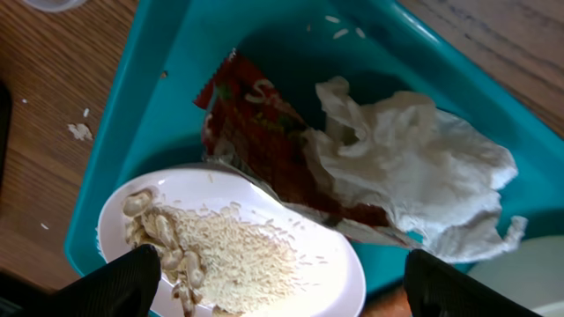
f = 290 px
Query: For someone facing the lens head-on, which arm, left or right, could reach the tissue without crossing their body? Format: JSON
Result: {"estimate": "left"}
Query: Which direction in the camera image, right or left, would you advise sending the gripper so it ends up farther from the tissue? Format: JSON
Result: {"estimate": "left"}
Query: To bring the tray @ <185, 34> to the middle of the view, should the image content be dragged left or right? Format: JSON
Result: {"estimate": "right"}
